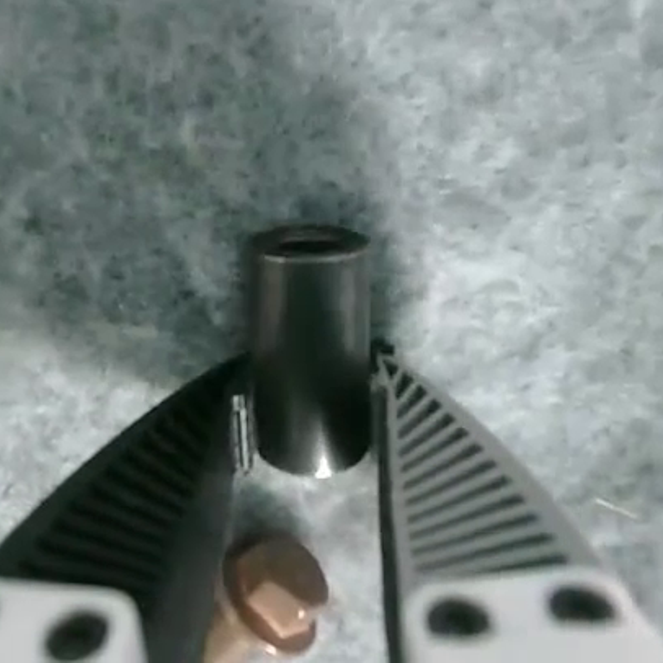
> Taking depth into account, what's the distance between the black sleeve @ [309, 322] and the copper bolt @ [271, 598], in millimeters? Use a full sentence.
The segment joining the black sleeve @ [309, 322] and the copper bolt @ [271, 598] has a length of 49 millimeters.
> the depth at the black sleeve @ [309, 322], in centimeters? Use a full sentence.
The z-distance from the camera to the black sleeve @ [309, 322] is 10.1 centimeters.
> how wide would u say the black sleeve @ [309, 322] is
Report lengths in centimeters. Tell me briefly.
Width-wise, the black sleeve @ [309, 322] comes in at 1.8 centimeters.
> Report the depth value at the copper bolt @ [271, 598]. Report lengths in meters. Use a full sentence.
The z-distance from the camera to the copper bolt @ [271, 598] is 0.119 meters.
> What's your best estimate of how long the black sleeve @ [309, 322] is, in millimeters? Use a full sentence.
Measured end to end, the black sleeve @ [309, 322] is approximately 37 millimeters.
